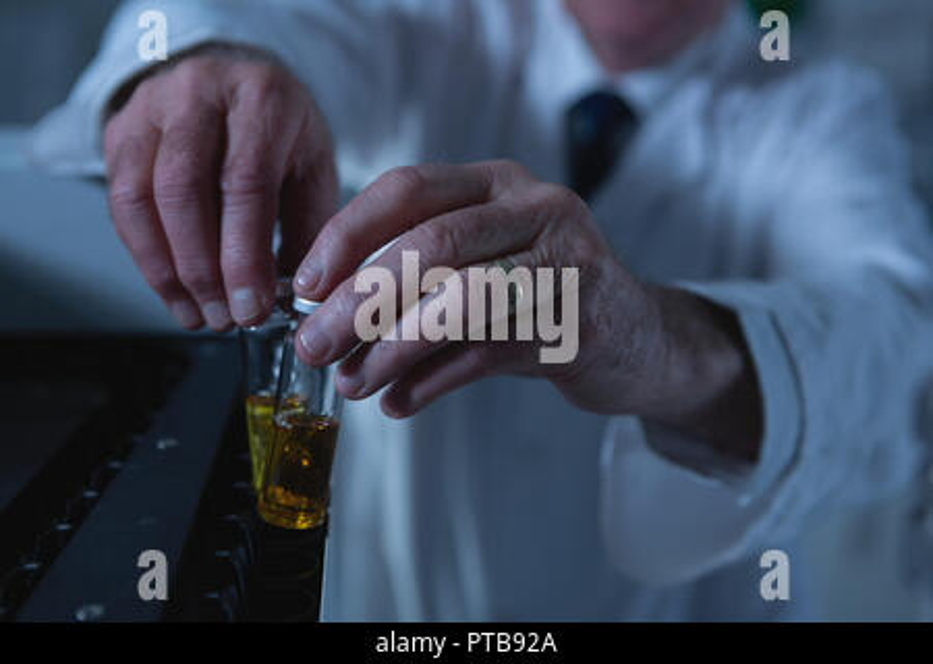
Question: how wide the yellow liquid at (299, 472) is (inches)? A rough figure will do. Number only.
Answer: 1

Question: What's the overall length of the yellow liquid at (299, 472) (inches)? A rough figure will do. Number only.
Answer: 2

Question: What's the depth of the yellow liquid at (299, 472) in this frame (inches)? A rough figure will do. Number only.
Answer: 21

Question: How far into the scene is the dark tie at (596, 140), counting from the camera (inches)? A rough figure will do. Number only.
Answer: 37

